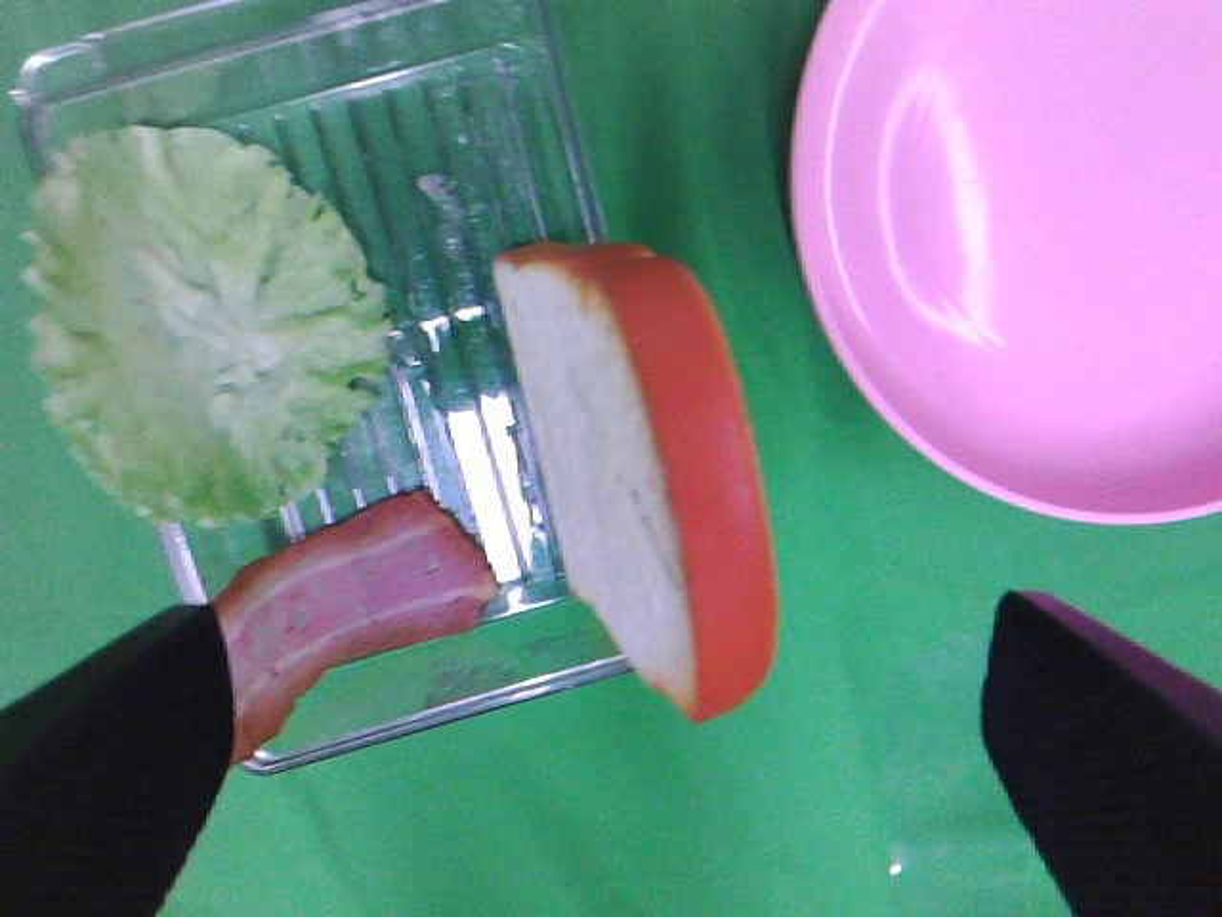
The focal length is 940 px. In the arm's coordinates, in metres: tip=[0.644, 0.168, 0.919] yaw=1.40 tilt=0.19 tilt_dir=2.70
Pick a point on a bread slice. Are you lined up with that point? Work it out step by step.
Bread slice: at (621, 352)
Where the gripper would land: (577, 470)
Offset right in the image ~ 0.006 m
Offset up in the image ~ 0.034 m
Image right, in the arm's axes = (cos(yaw), sin(yaw)) = (cos(1.40), sin(1.40)) = (0.170, 0.985)
Image up, in the arm's axes = (-sin(yaw), cos(yaw)) = (-0.985, 0.170)
Move = offset right * image right + offset up * image up = 0.006 * (0.170, 0.985) + 0.034 * (-0.985, 0.170) = (-0.032, 0.012) m
New position = tip + move = (0.644, 0.168) + (-0.032, 0.012) = (0.612, 0.180) m
Distance to move = sqrt((-0.032)**2 + 0.012**2) = 0.034 m
Lined up (within 0.02 m)? 0.034 >= 0.02, so no
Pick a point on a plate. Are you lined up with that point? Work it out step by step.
Plate: at (1007, 163)
Where the gripper would land: (577, 470)
Offset right in the image ~ 0.134 m
Offset up in the image ~ 0.079 m
Image right, in the arm's axes = (cos(yaw), sin(yaw)) = (cos(1.40), sin(1.40)) = (0.170, 0.985)
Image up, in the arm's axes = (-sin(yaw), cos(yaw)) = (-0.985, 0.170)
Move = offset right * image right + offset up * image up = 0.134 * (0.170, 0.985) + 0.079 * (-0.985, 0.170) = (-0.055, 0.145) m
New position = tip + move = (0.644, 0.168) + (-0.055, 0.145) = (0.589, 0.313) m
Distance to move = sqrt((-0.055)**2 + 0.145**2) = 0.155 m
Lined up (within 0.02 m)? 0.155 >= 0.02, so no
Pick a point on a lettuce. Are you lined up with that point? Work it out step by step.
Lettuce: at (210, 325)
Where the gripper would land: (577, 470)
Offset right in the image ~ -0.106 m
Offset up in the image ~ 0.026 m
Image right, in the arm's axes = (cos(yaw), sin(yaw)) = (cos(1.40), sin(1.40)) = (0.170, 0.985)
Image up, in the arm's axes = (-sin(yaw), cos(yaw)) = (-0.985, 0.170)
Move = offset right * image right + offset up * image up = -0.106 * (0.170, 0.985) + 0.026 * (-0.985, 0.170) = (-0.044, -0.100) m
New position = tip + move = (0.644, 0.168) + (-0.044, -0.100) = (0.600, 0.068) m
Distance to move = sqrt((-0.044)**2 + (-0.100)**2) = 0.109 m
Lined up (within 0.02 m)? 0.109 >= 0.02, so no
